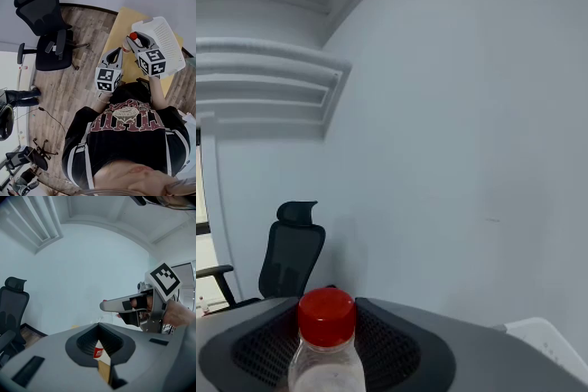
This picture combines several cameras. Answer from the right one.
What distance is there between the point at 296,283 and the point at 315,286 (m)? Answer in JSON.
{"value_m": 0.81}

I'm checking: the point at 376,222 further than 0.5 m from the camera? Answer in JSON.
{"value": true}

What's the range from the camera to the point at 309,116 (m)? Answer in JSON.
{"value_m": 1.34}

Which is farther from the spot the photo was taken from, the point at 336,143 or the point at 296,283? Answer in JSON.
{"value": "point at 336,143"}

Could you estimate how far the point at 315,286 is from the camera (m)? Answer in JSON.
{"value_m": 1.41}

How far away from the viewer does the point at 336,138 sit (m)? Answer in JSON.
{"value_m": 1.29}

